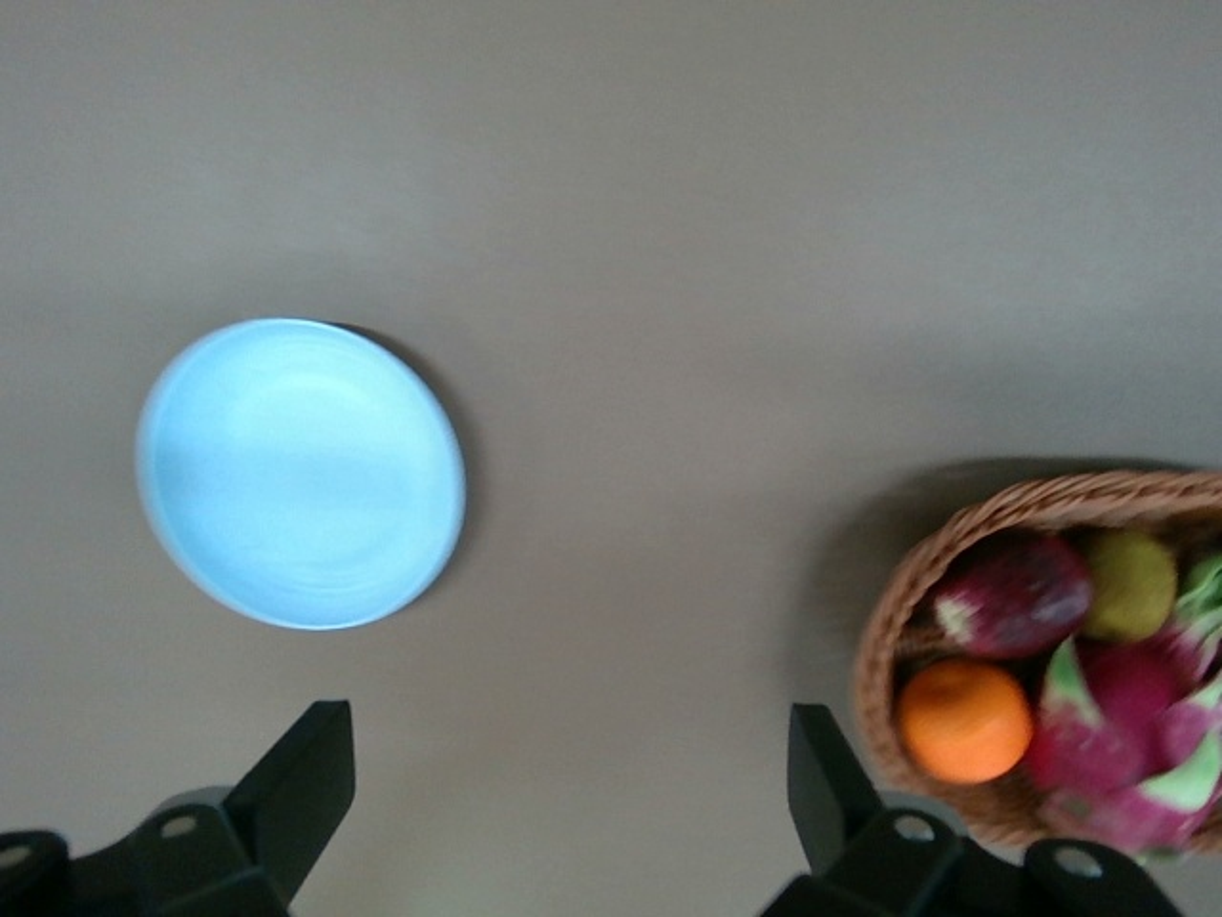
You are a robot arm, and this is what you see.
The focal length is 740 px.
quick one: does the apple move right or left to get to the blue plate at pixel (302, 472)? Return JSON. Answer: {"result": "left"}
Does the apple come in wider than 20 cm? Return JSON. Answer: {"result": false}
